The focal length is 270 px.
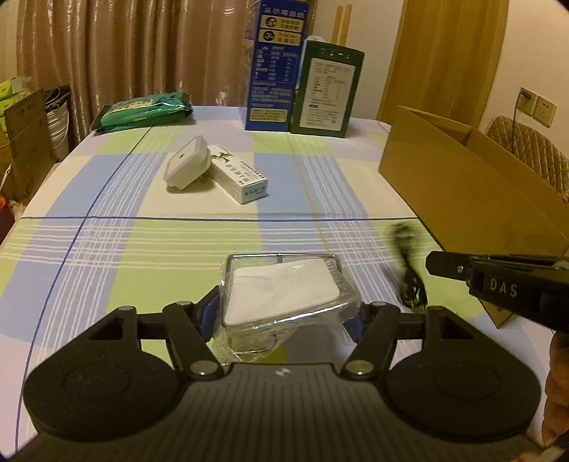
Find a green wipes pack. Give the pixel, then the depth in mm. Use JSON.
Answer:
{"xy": [142, 110], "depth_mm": 440}

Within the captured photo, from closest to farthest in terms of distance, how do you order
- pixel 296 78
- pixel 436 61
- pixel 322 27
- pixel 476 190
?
pixel 476 190 < pixel 296 78 < pixel 436 61 < pixel 322 27

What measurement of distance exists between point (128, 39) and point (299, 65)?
3.726 feet

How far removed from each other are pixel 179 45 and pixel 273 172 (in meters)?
1.14

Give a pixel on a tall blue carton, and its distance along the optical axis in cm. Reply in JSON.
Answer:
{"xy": [277, 68], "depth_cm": 42.2}

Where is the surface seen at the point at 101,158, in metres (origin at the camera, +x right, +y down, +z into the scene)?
(-0.299, -0.114, 0.355)

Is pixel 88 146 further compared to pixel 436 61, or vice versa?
pixel 436 61

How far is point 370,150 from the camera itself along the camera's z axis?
50.9 centimetres

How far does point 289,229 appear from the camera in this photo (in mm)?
292

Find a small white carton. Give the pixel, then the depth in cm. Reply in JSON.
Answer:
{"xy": [238, 178], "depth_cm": 30.8}

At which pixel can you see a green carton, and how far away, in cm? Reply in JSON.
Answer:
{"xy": [327, 89], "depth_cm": 45.8}

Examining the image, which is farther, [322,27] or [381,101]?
[322,27]

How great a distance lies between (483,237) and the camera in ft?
0.76

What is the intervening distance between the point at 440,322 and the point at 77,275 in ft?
0.91

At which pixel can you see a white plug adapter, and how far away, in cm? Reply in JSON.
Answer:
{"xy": [187, 167], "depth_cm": 29.1}

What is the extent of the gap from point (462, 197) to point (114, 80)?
1.55 m

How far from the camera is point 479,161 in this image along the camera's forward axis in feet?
0.74

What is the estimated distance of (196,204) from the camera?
300 mm

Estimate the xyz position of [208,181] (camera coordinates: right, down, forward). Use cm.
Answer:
(-9.8, -6.2, 34.1)

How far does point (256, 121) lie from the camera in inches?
19.12

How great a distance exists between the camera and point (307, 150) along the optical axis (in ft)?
1.50

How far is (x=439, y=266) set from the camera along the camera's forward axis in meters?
0.18
